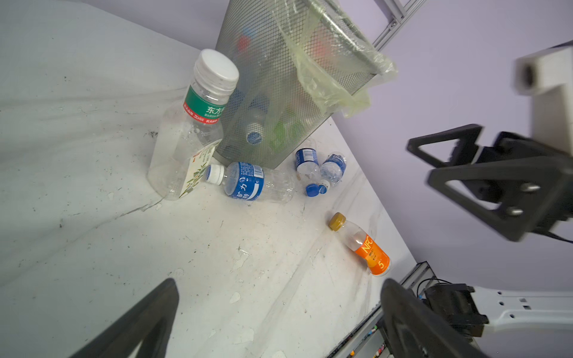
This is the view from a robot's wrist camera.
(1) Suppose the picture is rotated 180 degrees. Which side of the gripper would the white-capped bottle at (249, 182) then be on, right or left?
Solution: right
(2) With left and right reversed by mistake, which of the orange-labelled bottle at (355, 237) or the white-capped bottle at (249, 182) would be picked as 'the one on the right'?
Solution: the white-capped bottle
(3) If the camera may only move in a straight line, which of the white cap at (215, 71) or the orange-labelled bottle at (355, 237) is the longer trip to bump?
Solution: the orange-labelled bottle
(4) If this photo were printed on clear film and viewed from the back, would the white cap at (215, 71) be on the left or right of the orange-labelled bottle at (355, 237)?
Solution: right
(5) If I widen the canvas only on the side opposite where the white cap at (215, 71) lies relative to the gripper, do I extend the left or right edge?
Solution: right
